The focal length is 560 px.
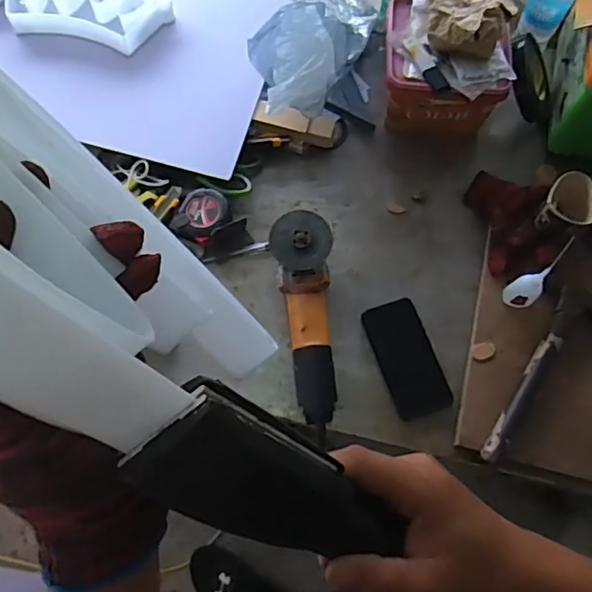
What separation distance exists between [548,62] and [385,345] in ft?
1.96

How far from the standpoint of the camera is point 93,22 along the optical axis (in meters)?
0.91

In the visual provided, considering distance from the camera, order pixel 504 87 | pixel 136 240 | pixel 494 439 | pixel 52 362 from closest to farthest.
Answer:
pixel 52 362, pixel 136 240, pixel 494 439, pixel 504 87

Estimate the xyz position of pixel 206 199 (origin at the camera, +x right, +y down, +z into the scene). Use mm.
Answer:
(-135, -146, 847)

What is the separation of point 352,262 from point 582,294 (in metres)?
0.33

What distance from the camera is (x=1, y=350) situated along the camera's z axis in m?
0.19

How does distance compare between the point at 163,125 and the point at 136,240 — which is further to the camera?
the point at 163,125

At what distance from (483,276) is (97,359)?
29.19 inches

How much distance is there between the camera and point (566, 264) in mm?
810

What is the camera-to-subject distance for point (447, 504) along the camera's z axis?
12.41 inches

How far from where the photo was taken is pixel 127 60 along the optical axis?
2.998ft

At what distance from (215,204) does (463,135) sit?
41.4 centimetres

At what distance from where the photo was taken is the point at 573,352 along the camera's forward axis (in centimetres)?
79.0

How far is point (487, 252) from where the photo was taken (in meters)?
0.86

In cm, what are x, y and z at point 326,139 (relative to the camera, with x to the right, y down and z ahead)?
(4.9, -25.2, 90.3)

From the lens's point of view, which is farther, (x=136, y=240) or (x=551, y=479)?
(x=551, y=479)

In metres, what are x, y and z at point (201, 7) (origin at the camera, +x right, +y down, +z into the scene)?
(-0.157, -0.482, 0.931)

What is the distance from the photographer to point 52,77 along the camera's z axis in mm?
906

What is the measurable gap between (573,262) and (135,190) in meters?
0.66

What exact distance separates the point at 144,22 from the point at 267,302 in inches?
20.04

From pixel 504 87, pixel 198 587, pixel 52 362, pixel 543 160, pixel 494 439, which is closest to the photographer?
pixel 52 362

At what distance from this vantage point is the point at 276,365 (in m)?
0.81

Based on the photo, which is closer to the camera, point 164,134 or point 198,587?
point 164,134
